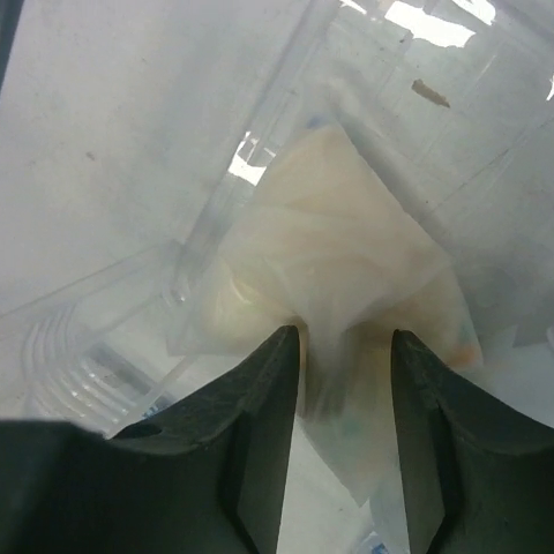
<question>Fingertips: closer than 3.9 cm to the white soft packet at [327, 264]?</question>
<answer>Yep.</answer>
